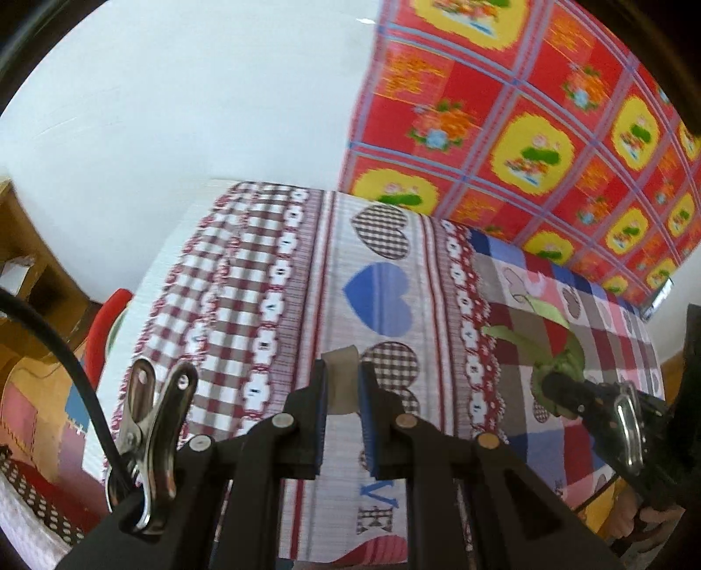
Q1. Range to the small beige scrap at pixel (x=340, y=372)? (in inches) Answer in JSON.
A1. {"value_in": 5.0}

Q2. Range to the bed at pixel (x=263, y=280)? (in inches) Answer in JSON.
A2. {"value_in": 9.9}

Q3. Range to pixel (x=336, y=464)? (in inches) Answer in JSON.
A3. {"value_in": 7.0}

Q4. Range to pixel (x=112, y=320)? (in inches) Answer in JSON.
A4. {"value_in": 18.7}

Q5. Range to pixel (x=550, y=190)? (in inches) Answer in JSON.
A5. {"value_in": 10.3}

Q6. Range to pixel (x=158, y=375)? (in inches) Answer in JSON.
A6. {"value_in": 7.3}

